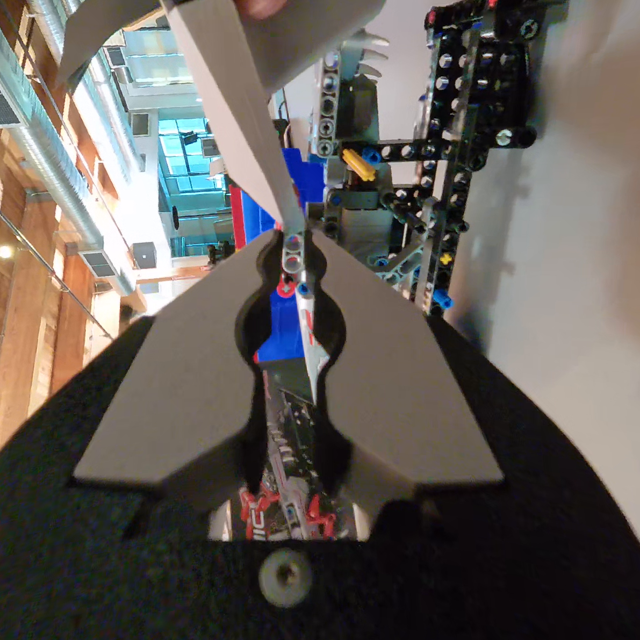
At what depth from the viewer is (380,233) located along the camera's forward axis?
19.5 cm

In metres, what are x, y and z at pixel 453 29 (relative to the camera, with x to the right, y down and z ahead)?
(0.047, -0.105, 0.150)

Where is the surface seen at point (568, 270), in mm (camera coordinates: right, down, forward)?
(82, -17, 149)

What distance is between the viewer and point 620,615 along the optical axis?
2.23 inches

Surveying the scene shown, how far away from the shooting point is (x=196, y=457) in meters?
0.068

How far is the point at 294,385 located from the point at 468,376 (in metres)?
0.350

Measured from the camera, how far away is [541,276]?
163 millimetres

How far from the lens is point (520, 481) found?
0.069 metres

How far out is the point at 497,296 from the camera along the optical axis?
0.631 feet

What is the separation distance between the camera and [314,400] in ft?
1.391

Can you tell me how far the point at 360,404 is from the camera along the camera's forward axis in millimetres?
79

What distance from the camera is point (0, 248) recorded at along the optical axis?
404.9 centimetres

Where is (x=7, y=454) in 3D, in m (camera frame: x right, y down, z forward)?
(-0.049, 0.021, 0.066)
